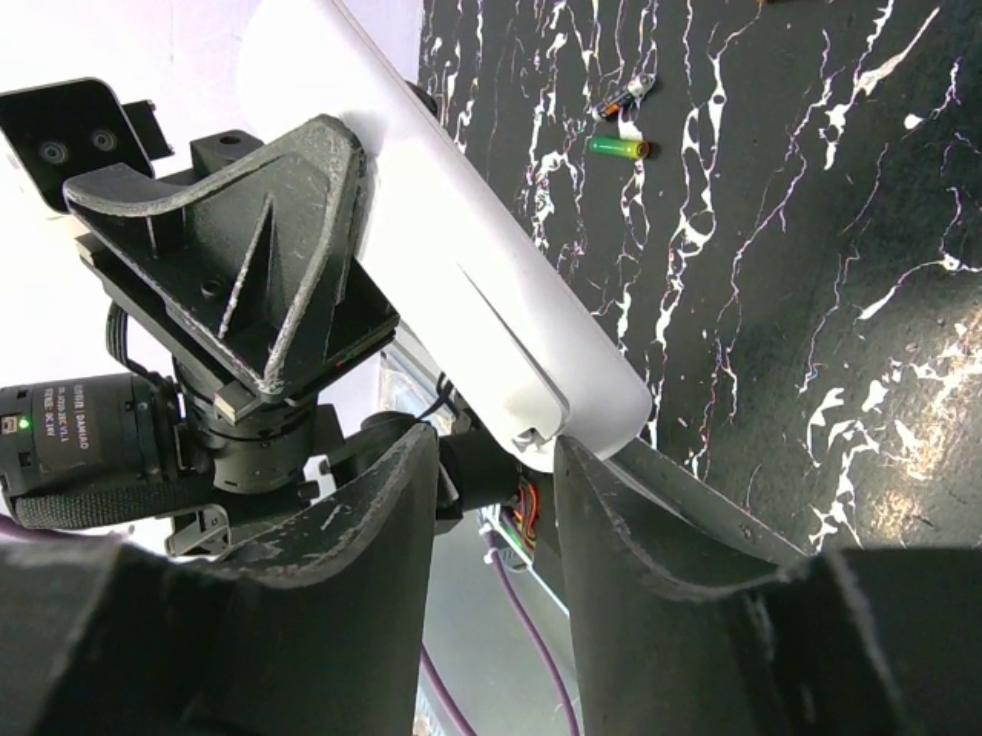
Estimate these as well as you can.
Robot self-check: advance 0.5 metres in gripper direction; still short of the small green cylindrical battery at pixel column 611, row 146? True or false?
False
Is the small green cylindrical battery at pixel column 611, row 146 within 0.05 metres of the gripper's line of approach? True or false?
False
